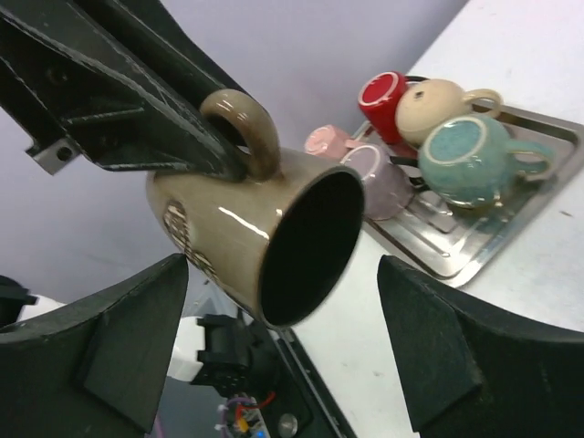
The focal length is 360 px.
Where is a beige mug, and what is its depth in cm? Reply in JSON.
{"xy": [272, 236], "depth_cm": 10.8}
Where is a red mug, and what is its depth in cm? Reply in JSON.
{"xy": [380, 95], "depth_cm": 56.1}
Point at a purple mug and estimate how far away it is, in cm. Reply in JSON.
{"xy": [390, 189], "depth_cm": 50.5}
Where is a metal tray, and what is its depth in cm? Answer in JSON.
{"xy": [449, 241], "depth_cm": 45.9}
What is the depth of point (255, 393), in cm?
50.6
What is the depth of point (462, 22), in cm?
65.3
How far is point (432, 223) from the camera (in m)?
0.49
